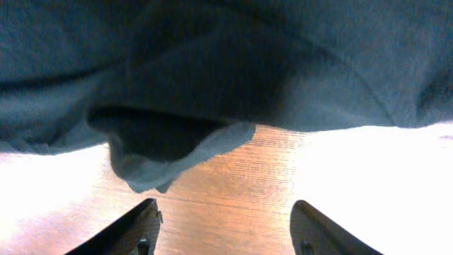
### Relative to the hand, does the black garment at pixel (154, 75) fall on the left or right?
Left.

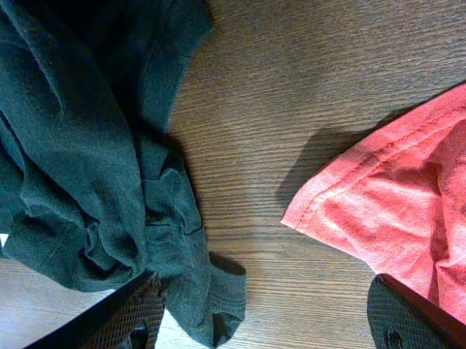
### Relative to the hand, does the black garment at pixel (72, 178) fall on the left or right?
Left.

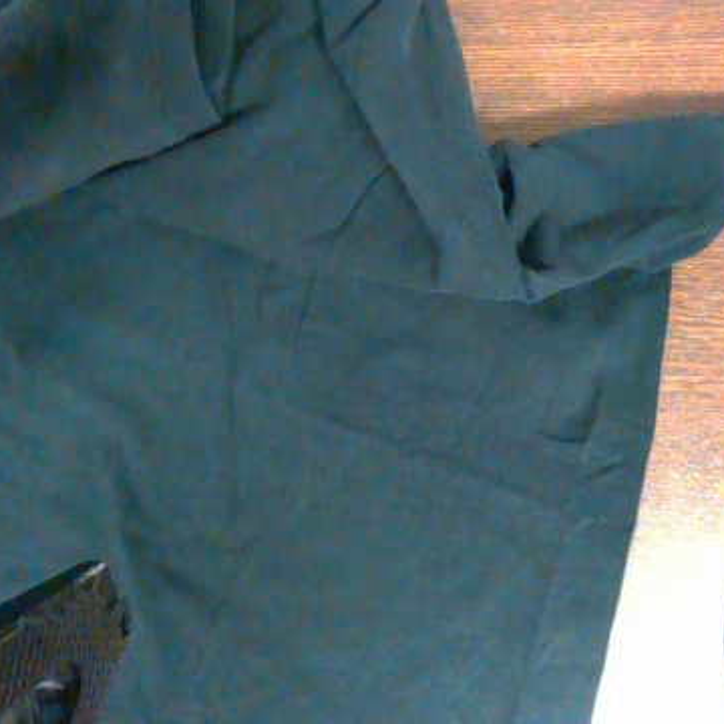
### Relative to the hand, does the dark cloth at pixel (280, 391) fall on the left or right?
Left.

